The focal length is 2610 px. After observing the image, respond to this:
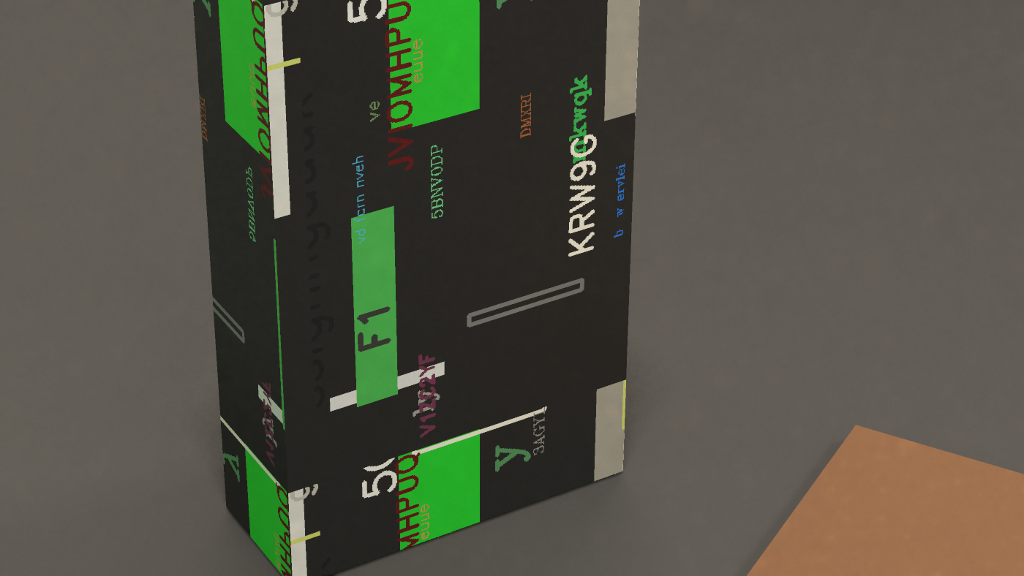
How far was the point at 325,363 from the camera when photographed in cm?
59.6

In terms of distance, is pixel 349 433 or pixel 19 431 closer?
pixel 349 433

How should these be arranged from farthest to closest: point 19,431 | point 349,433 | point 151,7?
point 151,7 → point 19,431 → point 349,433

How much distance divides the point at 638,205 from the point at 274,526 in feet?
0.655

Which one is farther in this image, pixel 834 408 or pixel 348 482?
pixel 834 408

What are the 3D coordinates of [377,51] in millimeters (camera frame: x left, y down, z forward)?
(29, -51, 562)

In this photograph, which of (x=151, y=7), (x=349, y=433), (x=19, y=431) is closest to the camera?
(x=349, y=433)

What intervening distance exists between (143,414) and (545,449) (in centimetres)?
11.3

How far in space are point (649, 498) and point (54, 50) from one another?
30.8 centimetres

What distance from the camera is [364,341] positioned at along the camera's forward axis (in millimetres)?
599

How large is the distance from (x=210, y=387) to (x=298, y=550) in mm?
91

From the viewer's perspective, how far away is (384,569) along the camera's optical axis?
0.632m

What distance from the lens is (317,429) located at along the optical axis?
604mm

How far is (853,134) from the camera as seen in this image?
2.681 feet

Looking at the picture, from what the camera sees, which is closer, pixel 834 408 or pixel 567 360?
pixel 567 360

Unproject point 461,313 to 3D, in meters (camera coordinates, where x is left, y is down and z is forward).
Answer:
(0.012, 0.006, 0.611)

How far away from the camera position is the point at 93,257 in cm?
75.3

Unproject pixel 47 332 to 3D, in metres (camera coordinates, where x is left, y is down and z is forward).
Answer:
(0.128, 0.012, 0.719)

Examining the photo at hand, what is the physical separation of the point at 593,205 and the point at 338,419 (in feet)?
0.257

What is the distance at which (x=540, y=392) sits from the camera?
63.6 centimetres

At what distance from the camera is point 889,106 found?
2.734ft

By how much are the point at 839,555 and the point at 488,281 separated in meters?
0.110

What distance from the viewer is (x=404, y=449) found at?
622 mm
